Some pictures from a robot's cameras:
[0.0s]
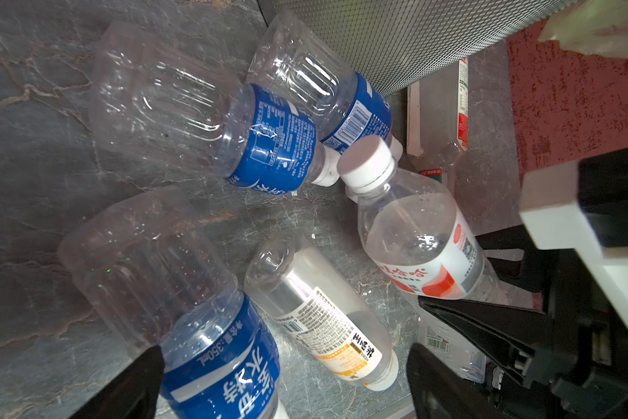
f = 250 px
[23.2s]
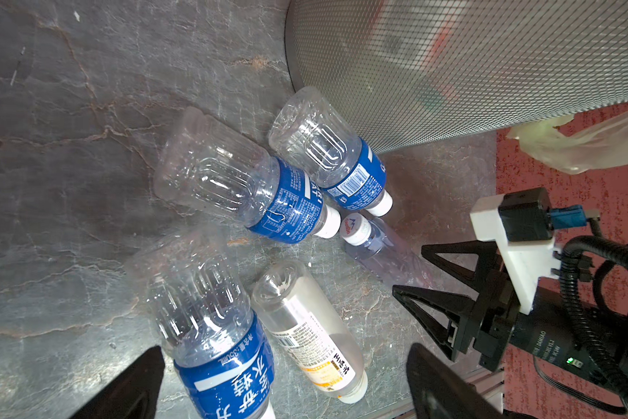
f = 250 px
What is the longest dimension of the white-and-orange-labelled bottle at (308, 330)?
15.5 centimeters
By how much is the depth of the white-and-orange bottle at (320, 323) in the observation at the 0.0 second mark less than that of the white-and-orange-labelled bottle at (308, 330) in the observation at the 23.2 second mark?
3.8 centimeters
